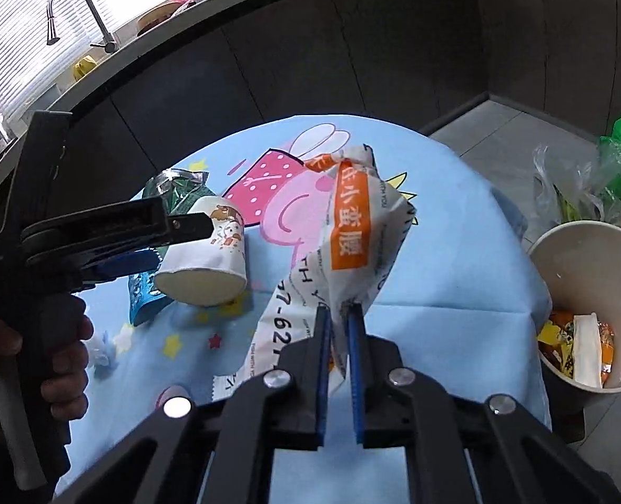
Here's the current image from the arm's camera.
Estimate the distance between the camera and the cup @ (213,257). Answer in a sentence.
=> The cup @ (213,257) is at a depth of 9.3 inches.
Which has the larger distance to the camera, the white bin @ (608,299) or pixel (101,120)? Answer in a sentence.
=> Of the white bin @ (608,299) and pixel (101,120), the more distant from the viewpoint is pixel (101,120).
Out of pixel (182,254) and pixel (141,185), which one is the farther away? Answer in a sentence.
=> Of pixel (182,254) and pixel (141,185), the more remote from the camera is pixel (141,185).
which is deeper pixel (340,222) or pixel (116,201)
Answer in a sentence.
=> Checking pixel (340,222) against pixel (116,201), the farther from the camera turns out to be pixel (116,201).
How far away does pixel (350,53) sit from the point where this was shot? Answer in a sentence.
=> From the viewpoint of this photo, pixel (350,53) is 34.3 inches away.
